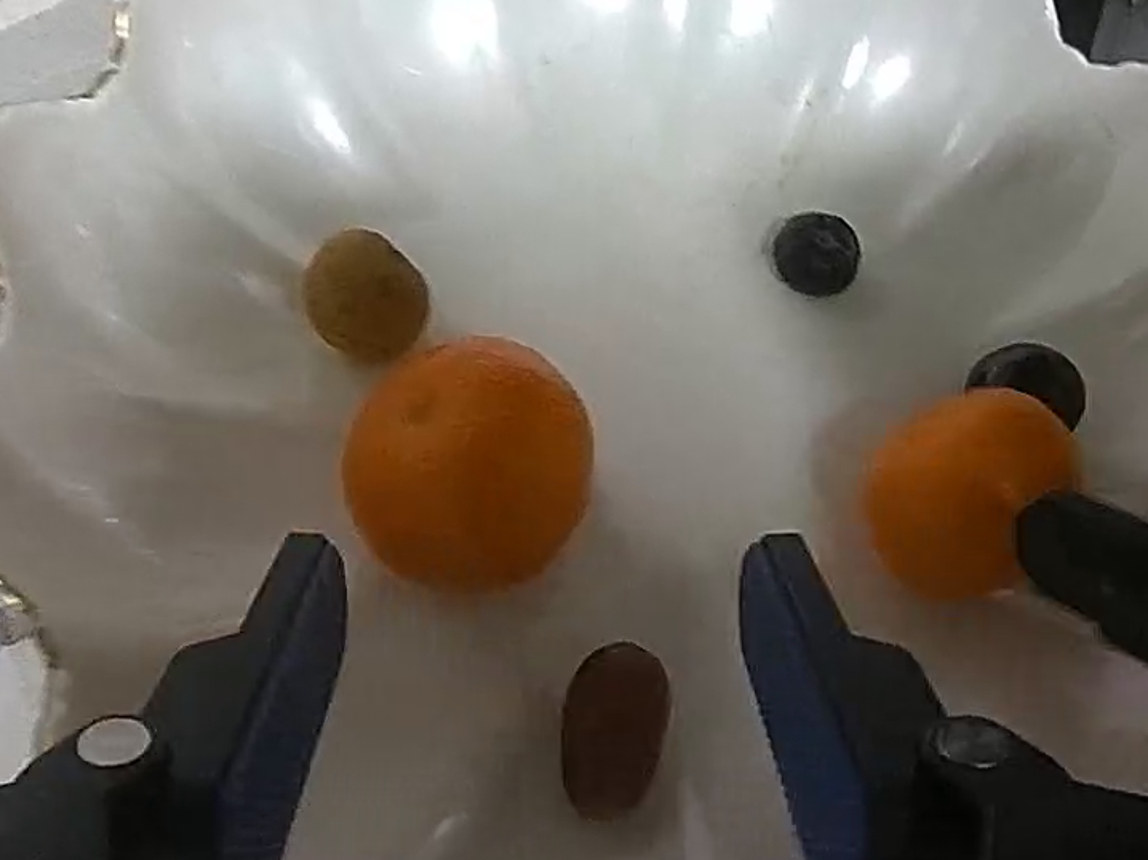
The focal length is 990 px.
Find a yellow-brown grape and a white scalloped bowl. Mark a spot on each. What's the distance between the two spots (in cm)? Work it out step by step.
Yellow-brown grape: at (366, 296), depth ≈ 20.2 cm
White scalloped bowl: at (648, 53), depth ≈ 25.9 cm
Difference across the image ≈ 9.3 cm
Depth difference = 25.9 - 20.2 = 5.7 cm
Total distance = √(difference across the image² + depth difference²) = √(9.3² + 5.7²) = 10.9 cm
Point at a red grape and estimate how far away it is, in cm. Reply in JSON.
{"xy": [613, 728], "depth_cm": 15.9}
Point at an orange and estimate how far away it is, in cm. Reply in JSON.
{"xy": [466, 464], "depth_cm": 16.2}
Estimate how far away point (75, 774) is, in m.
0.070
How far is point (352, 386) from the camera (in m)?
0.208
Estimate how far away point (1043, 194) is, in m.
0.233
